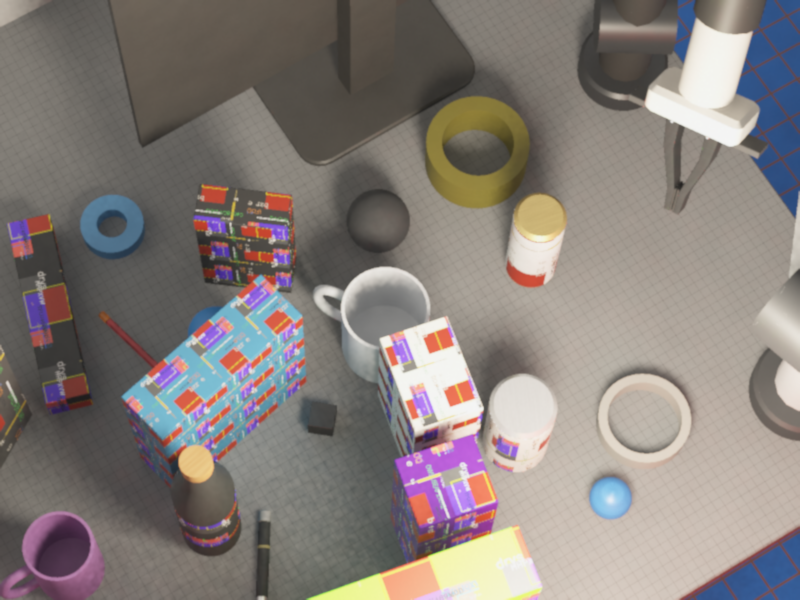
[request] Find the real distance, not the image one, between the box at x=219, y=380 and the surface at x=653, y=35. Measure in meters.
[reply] roughly 0.58m
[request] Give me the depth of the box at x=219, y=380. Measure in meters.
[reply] roughly 1.95m
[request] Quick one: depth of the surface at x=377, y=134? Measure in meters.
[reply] roughly 2.25m
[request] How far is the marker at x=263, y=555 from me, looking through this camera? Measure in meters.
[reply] roughly 2.08m
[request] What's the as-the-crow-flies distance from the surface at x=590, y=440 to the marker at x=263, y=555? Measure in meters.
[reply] roughly 0.35m
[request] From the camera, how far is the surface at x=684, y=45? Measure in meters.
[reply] roughly 3.28m
